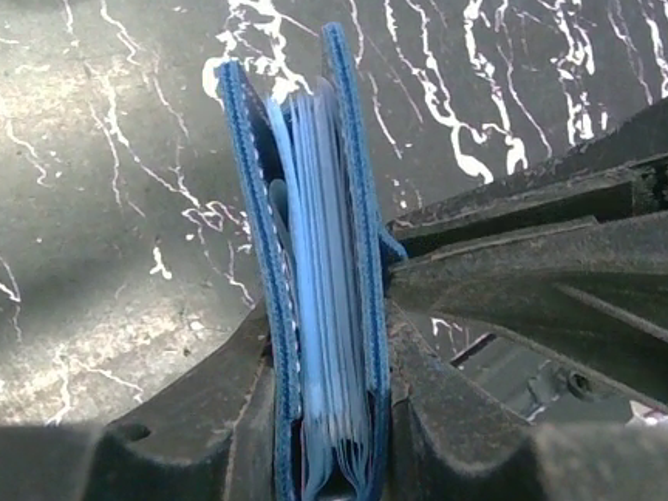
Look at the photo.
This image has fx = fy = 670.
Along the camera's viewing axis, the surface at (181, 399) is 87 mm out.
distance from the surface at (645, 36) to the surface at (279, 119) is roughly 549 mm
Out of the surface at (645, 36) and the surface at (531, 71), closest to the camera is the surface at (531, 71).
